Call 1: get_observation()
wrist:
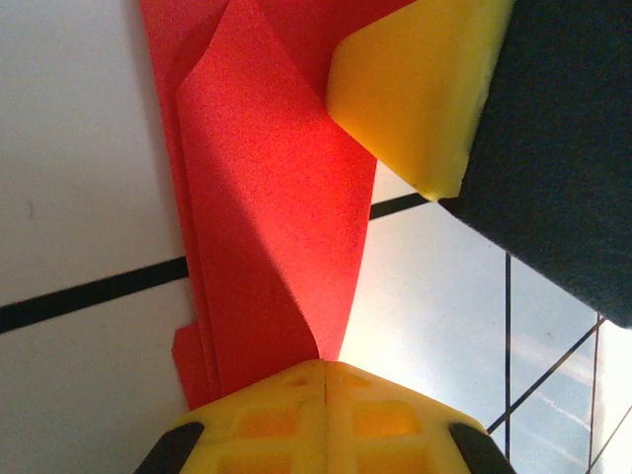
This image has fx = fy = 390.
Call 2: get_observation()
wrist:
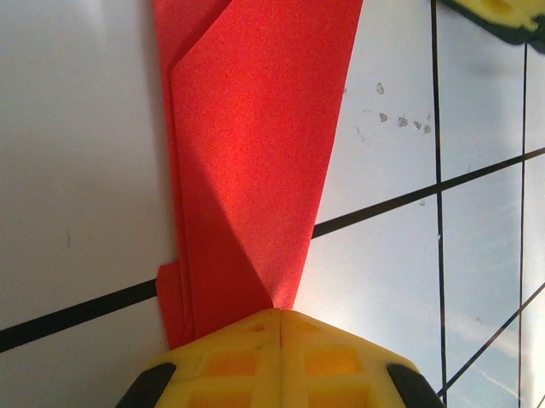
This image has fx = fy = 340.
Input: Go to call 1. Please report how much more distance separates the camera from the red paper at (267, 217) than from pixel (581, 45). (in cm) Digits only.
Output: 3.2
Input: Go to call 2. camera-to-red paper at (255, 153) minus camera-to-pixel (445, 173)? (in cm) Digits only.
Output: -6.4
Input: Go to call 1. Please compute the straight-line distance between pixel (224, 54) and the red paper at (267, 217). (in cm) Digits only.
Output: 3.1
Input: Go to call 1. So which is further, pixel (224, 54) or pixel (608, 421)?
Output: pixel (608, 421)
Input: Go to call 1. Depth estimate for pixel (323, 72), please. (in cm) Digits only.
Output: 8.4
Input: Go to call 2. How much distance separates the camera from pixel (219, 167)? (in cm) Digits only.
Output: 7.8
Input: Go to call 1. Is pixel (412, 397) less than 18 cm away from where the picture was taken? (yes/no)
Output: Yes
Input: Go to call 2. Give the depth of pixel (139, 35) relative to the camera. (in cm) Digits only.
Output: 6.8
